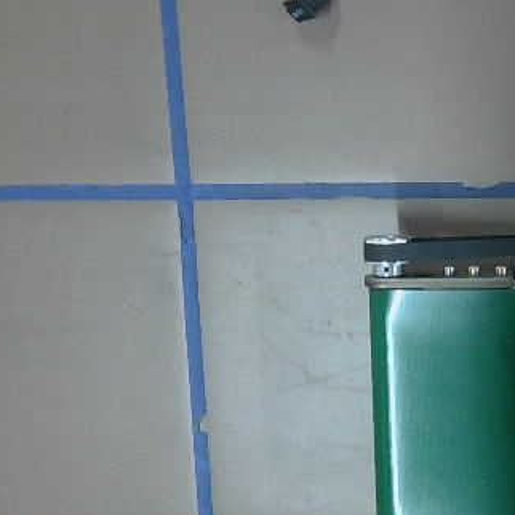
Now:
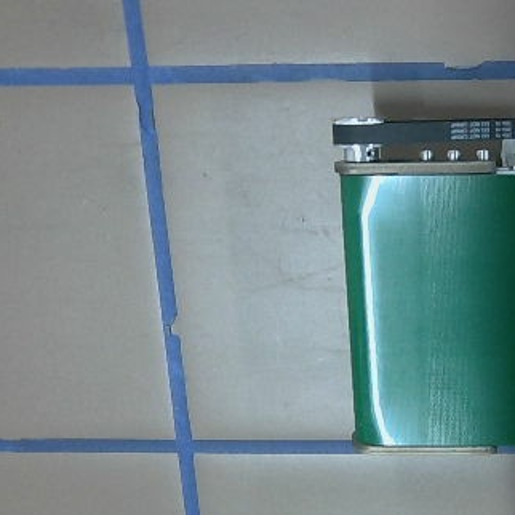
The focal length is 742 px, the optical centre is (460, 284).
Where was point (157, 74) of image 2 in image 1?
[199, 191]
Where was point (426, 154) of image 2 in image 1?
[449, 269]
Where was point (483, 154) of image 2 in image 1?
[501, 270]
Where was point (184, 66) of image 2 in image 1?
[224, 184]
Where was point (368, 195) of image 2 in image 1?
[394, 307]
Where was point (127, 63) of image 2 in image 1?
[171, 181]
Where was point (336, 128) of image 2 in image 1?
[367, 246]
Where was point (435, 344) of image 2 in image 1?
[455, 446]
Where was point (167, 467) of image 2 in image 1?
out of view
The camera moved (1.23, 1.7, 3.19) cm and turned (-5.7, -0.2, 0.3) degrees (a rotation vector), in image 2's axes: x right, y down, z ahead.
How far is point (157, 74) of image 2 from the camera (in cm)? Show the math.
Match in image 1: (199, 191)
Lens distortion: small
Corrected for the turn = (199, 191) rotated by (5.7, 0.2, -0.3) degrees = (197, 116)
Disparity in y = 116 - 74 = 42 px
Pixels from centre = 116 - 284 = -168 px
Depth = (focal length × move down - pixels from centre × move ahead) / disparity = (742 × 1.7 - (-168) × 3.19) / 42 = (1261.4 - (-535.92)) / 42 = 1797.32 / 42 = 42.8 cm
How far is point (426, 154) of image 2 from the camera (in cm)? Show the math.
Match in image 1: (449, 269)
Lens distortion: small
Corrected for the turn = (449, 269) rotated by (5.7, 0.2, -0.3) degrees = (451, 195)
Disparity in y = 195 - 154 = 41 px
Pixels from centre = 195 - 284 = -89 px
Depth = (focal length × move down - pixels from centre × move ahead) / disparity = (742 × 1.7 - (-89) × 3.19) / 41 = (1261.4 - (-283.91)) / 41 = 1545.31 / 41 = 37.7 cm
